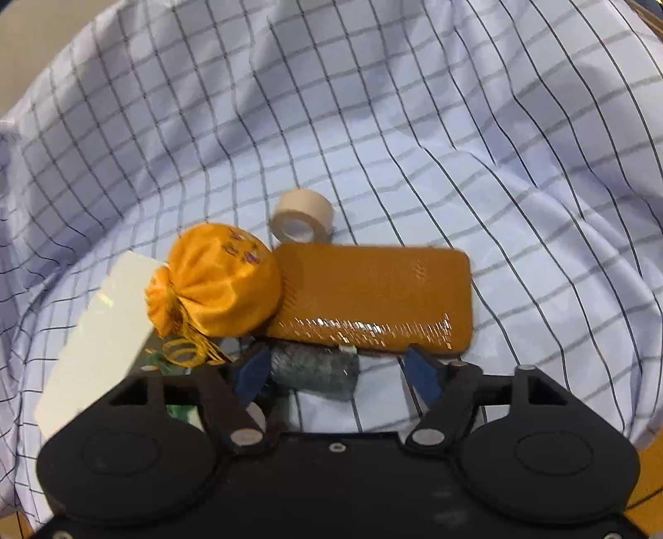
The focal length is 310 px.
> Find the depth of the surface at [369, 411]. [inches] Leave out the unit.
6.5
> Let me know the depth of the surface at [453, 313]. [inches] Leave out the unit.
7.1
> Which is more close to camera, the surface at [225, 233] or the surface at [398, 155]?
surface at [225, 233]
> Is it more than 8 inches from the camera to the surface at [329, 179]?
Yes
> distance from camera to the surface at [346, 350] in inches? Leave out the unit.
7.1
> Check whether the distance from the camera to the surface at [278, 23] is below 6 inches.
No
